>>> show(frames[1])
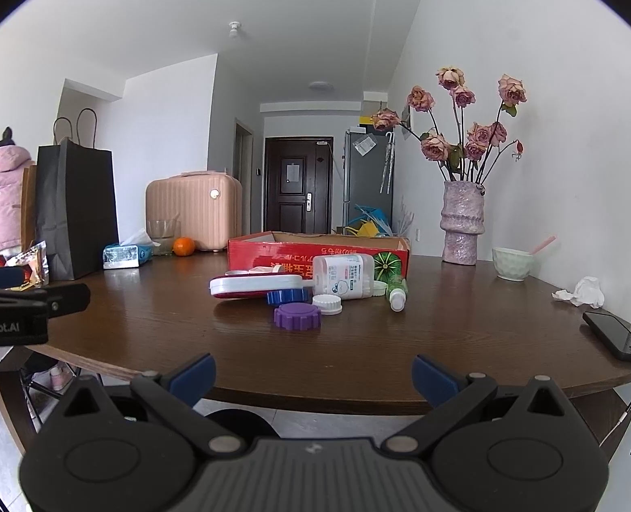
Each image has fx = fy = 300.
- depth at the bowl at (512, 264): 59.4 cm.
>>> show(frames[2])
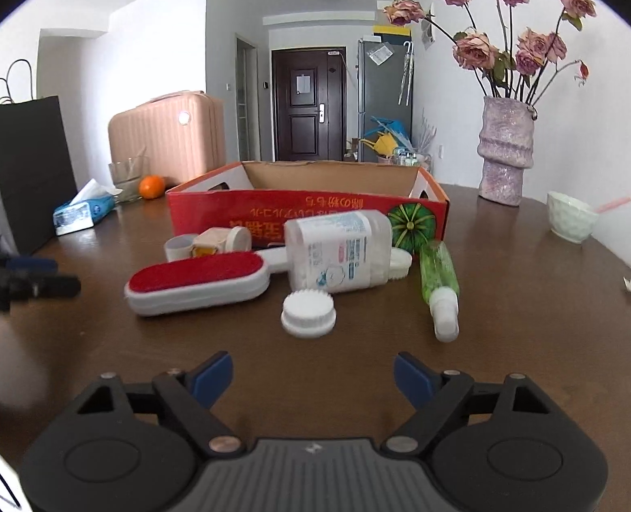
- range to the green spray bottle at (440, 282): 22.6 cm.
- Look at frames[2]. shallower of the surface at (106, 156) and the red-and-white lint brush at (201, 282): The red-and-white lint brush at (201, 282).
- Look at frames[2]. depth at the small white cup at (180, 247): 31.8 cm.
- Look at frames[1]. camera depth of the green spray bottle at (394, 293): 39.1 cm.
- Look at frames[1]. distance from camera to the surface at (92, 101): 287.1 cm.
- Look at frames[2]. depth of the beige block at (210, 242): 28.9 cm.
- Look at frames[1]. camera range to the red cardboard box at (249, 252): 52.3 cm.
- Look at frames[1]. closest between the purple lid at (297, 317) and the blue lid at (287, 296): The purple lid.
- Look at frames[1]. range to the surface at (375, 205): 334.8 cm.
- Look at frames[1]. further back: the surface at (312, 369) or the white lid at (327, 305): The white lid at (327, 305).
